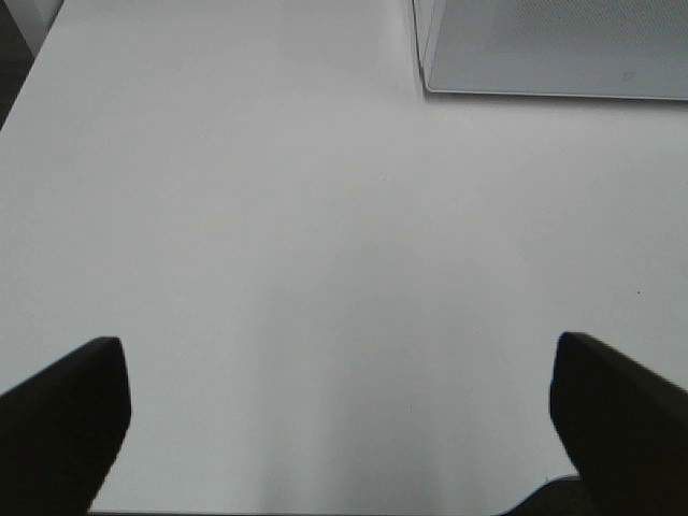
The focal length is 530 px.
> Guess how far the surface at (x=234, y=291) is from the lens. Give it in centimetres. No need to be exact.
Somewhere near 38 centimetres.
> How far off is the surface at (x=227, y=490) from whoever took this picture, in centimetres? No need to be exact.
Around 31 centimetres.
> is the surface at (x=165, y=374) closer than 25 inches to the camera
yes
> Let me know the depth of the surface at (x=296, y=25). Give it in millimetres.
I'd estimate 543 millimetres.
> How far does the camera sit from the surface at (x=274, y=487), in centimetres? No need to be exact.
Maybe 31 centimetres.
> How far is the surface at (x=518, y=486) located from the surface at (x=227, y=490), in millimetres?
Best guess: 171 millimetres.
